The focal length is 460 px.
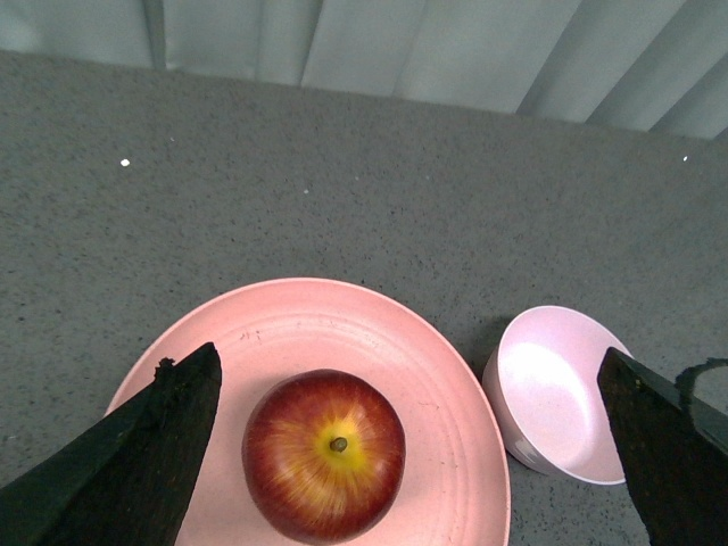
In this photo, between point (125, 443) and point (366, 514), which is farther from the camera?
point (366, 514)

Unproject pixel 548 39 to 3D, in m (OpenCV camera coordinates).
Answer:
(0.194, -0.251, 0.469)

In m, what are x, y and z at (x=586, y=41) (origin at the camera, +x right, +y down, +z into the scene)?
(0.246, -0.262, 0.495)

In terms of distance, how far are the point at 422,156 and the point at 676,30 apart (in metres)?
0.33

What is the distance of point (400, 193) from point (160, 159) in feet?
0.66

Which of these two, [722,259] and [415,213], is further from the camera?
[722,259]

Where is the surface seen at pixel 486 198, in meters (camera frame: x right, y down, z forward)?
(0.121, -0.080, 0.445)

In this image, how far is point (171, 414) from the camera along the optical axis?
79 millimetres

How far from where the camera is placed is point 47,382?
9.82 inches

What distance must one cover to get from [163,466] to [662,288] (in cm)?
50.0

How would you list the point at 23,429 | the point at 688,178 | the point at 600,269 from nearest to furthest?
the point at 23,429 < the point at 600,269 < the point at 688,178

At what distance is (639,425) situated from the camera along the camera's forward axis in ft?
0.28

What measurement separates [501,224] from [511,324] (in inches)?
6.01

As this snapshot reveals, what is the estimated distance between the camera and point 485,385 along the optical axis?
0.30 meters

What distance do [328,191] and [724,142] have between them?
65.3 centimetres

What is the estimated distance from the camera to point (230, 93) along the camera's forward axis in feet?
1.37

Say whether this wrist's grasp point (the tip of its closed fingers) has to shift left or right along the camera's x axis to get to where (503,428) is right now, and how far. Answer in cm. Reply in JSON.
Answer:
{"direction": "right", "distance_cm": 7.8}

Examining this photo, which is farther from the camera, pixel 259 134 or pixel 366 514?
pixel 259 134

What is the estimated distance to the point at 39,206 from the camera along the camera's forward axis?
1.001 feet

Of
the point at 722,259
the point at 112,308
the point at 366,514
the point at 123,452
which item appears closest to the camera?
the point at 123,452

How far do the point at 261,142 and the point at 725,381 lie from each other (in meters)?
0.46

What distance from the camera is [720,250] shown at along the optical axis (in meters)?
0.52

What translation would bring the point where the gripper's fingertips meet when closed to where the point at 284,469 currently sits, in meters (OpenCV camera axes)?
(-0.043, 0.062, 0.089)

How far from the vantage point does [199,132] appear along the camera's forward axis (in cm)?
38.2

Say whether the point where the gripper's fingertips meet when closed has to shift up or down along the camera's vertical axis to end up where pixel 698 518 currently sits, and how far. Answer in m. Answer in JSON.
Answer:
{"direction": "down", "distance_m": 0.021}

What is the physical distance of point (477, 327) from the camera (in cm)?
35.6

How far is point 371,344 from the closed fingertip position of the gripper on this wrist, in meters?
0.21
